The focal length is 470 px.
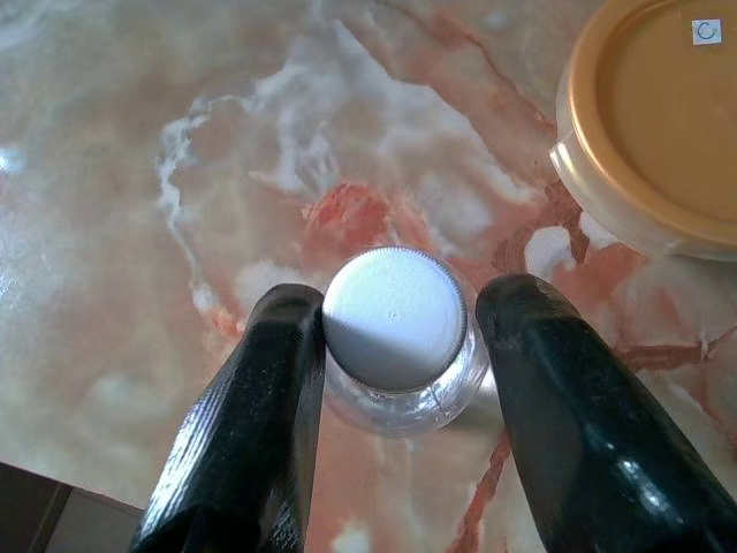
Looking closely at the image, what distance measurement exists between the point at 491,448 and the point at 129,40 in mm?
304

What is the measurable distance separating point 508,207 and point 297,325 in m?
0.182

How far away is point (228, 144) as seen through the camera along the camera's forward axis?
25.8 centimetres

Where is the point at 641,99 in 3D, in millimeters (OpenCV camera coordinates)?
(112, -74, 195)

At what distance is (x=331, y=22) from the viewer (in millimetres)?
273

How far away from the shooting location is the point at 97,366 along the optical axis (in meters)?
0.235

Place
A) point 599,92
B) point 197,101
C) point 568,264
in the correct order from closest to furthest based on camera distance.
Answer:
point 599,92 < point 568,264 < point 197,101

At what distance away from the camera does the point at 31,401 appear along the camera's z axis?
0.233 meters

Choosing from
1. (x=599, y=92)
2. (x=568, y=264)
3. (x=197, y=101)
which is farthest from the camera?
(x=197, y=101)

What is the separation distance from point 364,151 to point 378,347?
17.8 centimetres

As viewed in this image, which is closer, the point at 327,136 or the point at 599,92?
the point at 599,92

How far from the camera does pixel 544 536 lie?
77 mm

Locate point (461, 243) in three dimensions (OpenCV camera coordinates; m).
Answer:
(0.044, -0.017, 0.236)

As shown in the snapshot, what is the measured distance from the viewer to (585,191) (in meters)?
0.190

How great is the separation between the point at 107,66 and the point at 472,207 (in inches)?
9.03

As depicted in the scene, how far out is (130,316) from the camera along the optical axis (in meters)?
0.240

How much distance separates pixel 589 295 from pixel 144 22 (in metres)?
0.297

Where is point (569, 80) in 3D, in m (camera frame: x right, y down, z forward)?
(0.080, -0.081, 0.191)

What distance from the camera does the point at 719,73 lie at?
19.6 centimetres

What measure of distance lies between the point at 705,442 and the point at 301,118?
251 millimetres

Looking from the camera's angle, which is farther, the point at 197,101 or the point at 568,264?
the point at 197,101

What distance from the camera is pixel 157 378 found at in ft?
0.758

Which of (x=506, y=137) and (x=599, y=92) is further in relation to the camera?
(x=506, y=137)
